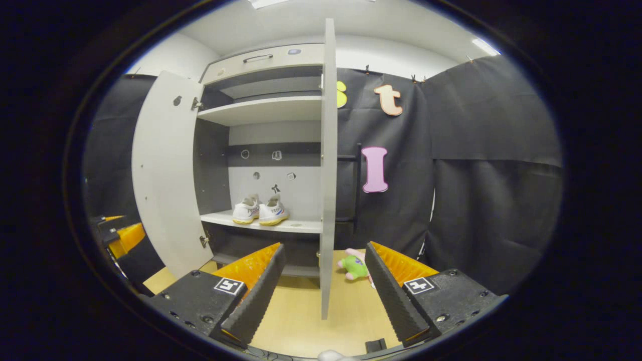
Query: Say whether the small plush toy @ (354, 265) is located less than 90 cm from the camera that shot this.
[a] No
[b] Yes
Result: [b] Yes
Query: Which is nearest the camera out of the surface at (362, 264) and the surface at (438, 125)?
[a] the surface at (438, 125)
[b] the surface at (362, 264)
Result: [b] the surface at (362, 264)
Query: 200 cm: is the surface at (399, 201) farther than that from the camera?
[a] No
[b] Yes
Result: [a] No
